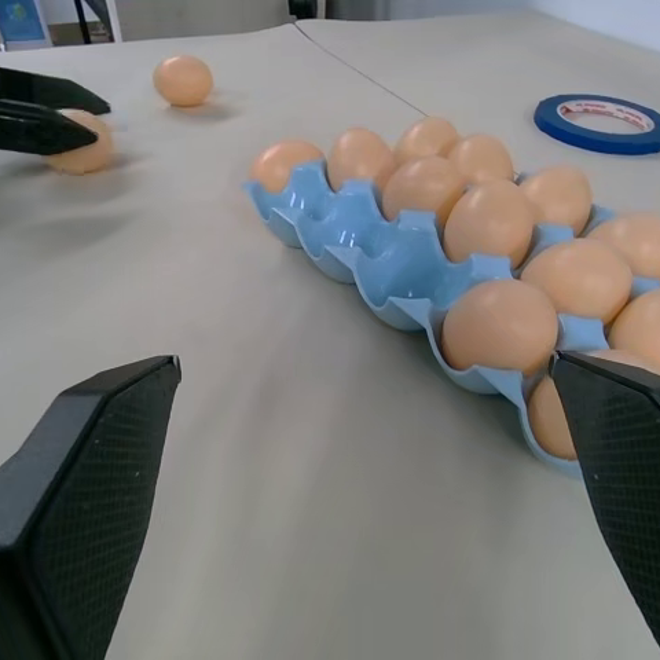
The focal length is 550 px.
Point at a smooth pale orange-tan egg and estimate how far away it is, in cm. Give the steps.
Pixel: (502, 326)
Opposite edges: (445, 322), (557, 328)
Span in pixels = √((557 − 445)² + (328 − 322)²) = 112 px
Real span ≈ 4.1 cm
Depth = focal length × real span ÷ span in pixels = 550 × 4.1 ÷ 112 = 20.1 cm
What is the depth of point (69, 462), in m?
0.063
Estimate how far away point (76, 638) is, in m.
0.063
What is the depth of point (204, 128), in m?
0.453
